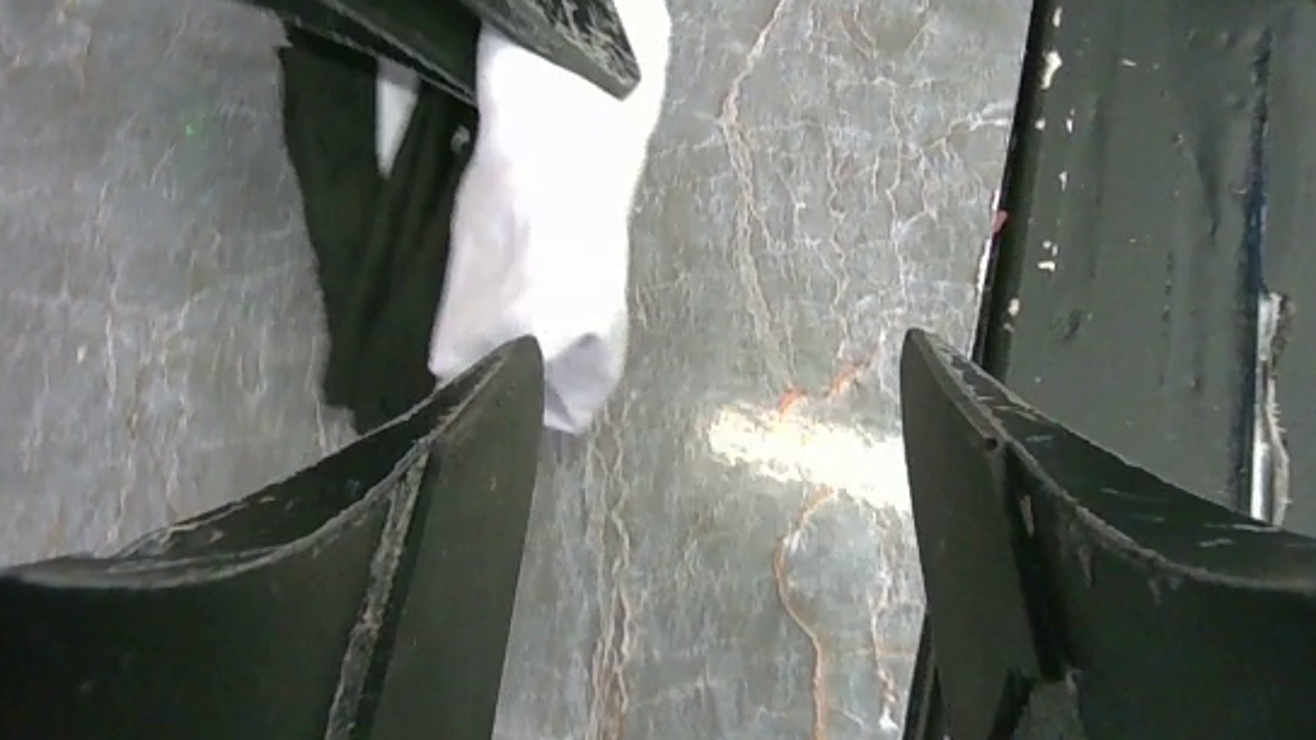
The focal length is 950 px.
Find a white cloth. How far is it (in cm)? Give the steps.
Location: (552, 180)
Edge pixels: (469, 167), (634, 193)
Apparent size = √((634 − 469)² + (193 − 167)²) = 167 px
True size ≈ 3.4 cm
Depth = focal length × true size ÷ apparent size = 950 × 3.4 ÷ 167 = 19.3 cm
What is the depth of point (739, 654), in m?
0.197
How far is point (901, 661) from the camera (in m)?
0.199
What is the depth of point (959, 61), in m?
0.260
